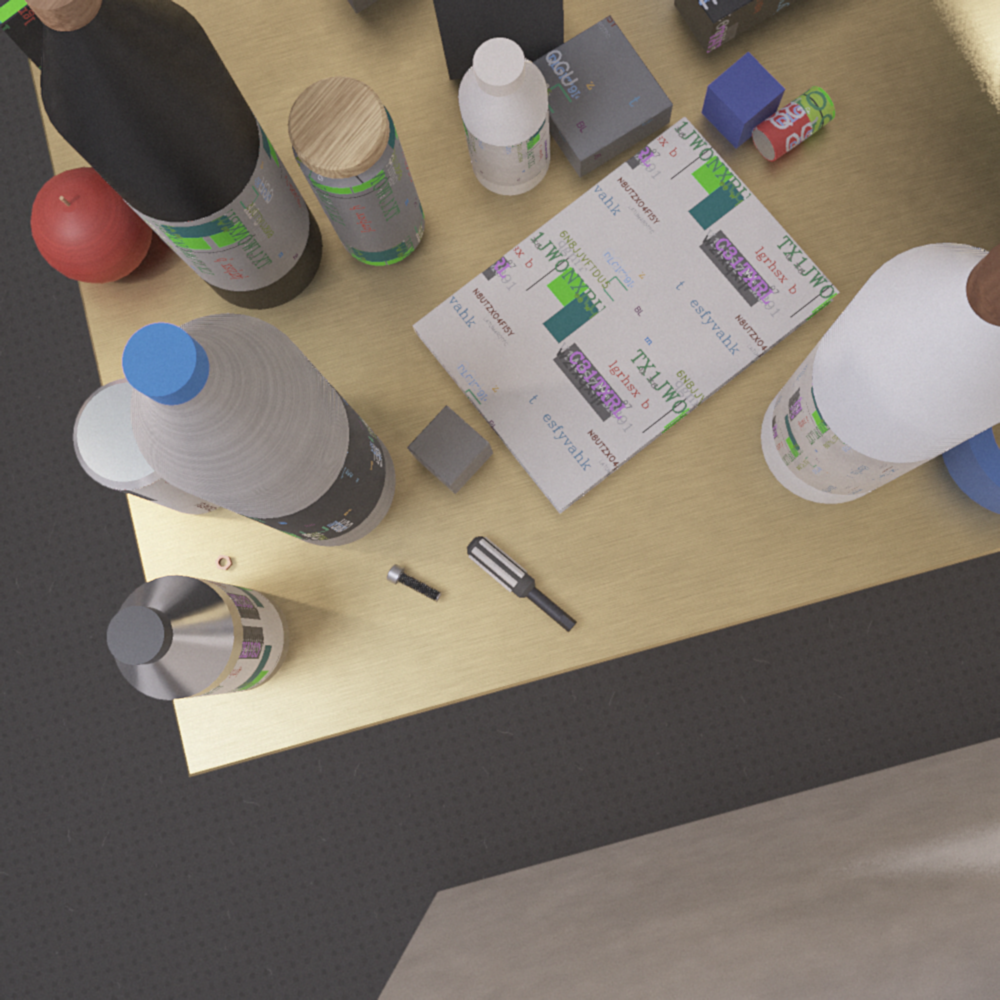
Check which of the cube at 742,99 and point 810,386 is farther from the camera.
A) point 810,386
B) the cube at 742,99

B) the cube at 742,99

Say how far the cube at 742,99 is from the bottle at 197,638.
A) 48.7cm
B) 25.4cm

A) 48.7cm

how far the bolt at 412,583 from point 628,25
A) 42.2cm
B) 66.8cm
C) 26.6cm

A) 42.2cm

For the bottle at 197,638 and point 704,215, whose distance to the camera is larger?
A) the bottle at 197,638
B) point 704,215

B) point 704,215

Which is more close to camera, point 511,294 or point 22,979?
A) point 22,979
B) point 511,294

B) point 511,294

